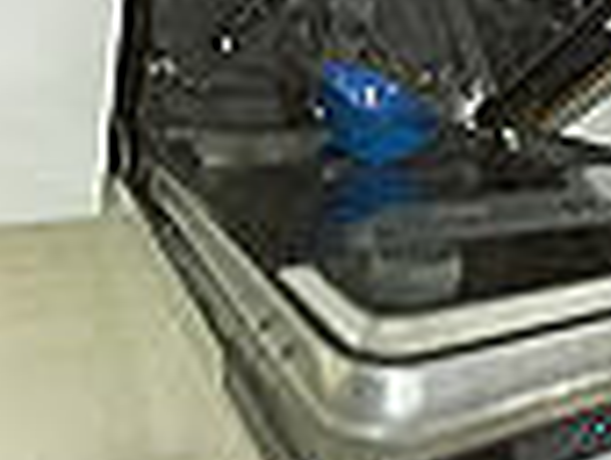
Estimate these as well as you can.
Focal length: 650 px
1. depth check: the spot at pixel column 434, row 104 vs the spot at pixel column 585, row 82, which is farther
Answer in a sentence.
In this photo, of the spot at pixel column 434, row 104 and the spot at pixel column 585, row 82, the more distant one is the spot at pixel column 434, row 104.
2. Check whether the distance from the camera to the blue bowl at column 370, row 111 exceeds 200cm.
No.
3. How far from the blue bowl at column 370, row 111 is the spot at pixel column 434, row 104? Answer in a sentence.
Taking depth into account, the spot at pixel column 434, row 104 and the blue bowl at column 370, row 111 are 21.1cm apart.
